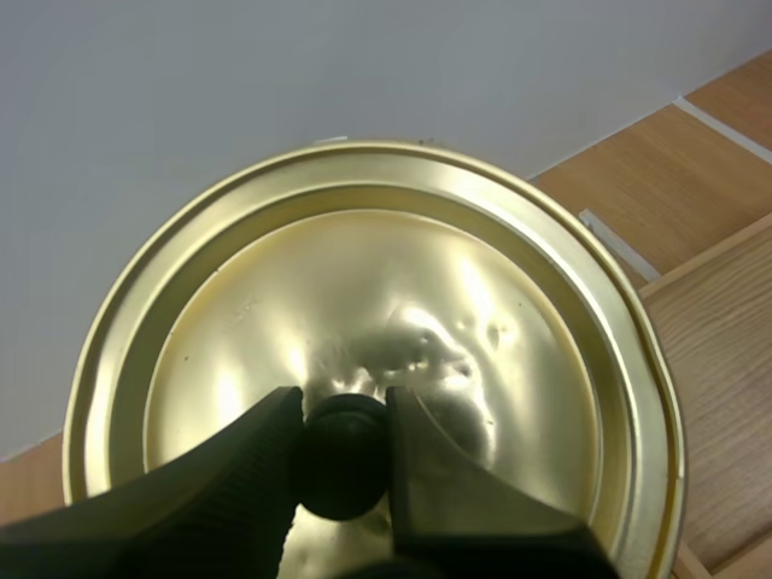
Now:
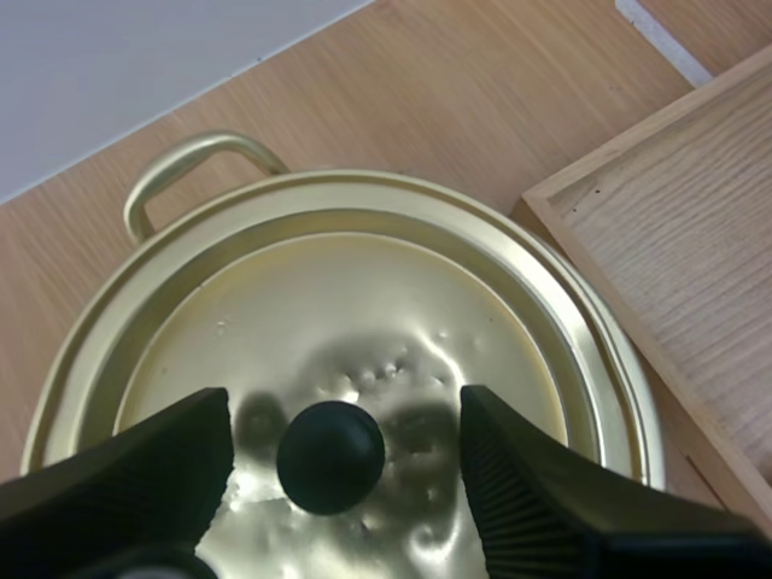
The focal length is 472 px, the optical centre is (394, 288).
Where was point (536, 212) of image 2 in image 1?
hidden
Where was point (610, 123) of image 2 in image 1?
hidden
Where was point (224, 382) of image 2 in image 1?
hidden
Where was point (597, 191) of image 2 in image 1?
hidden
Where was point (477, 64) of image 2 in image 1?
hidden
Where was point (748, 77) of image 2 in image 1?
[677, 280]
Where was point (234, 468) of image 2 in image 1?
hidden
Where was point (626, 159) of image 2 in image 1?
hidden
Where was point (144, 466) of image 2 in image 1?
on the gripper
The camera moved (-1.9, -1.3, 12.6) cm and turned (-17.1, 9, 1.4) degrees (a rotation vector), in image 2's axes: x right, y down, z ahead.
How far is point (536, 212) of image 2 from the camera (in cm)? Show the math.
Same point in image 1: hidden, so can't triangulate
Estimated depth ≈ 20.3 cm
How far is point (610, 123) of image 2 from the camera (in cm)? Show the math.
Same point in image 1: hidden, so can't triangulate
Estimated depth ≈ 24.0 cm
